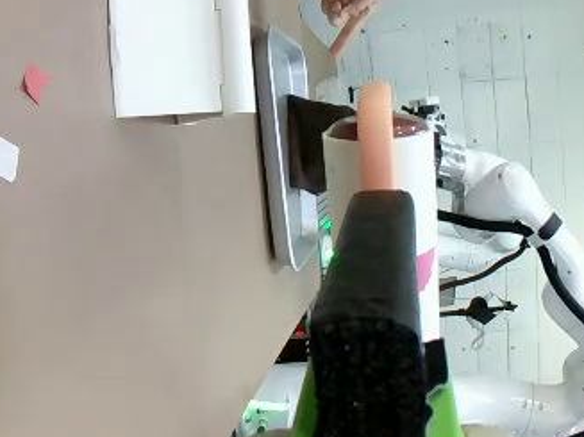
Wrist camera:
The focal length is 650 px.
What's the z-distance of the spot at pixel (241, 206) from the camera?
30.4 inches
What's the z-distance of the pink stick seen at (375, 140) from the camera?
6.2 inches
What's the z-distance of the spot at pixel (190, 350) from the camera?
22.7 inches
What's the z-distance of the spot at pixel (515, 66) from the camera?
146.2 inches
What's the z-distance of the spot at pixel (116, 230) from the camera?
17.9 inches
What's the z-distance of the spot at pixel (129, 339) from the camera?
18.0 inches
